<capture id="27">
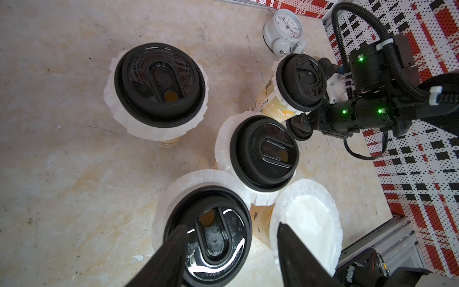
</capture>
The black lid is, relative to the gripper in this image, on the left.
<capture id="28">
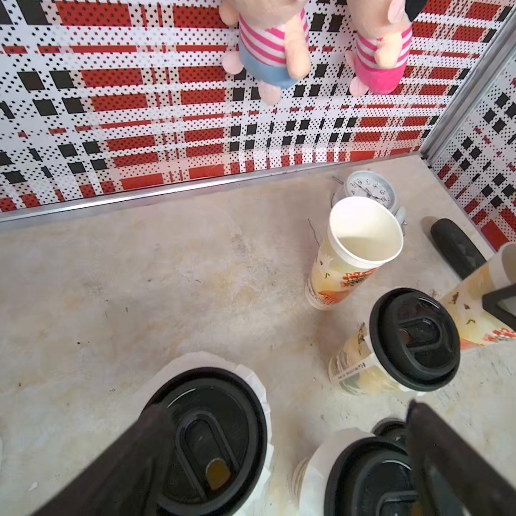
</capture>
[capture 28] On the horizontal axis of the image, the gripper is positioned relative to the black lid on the left.
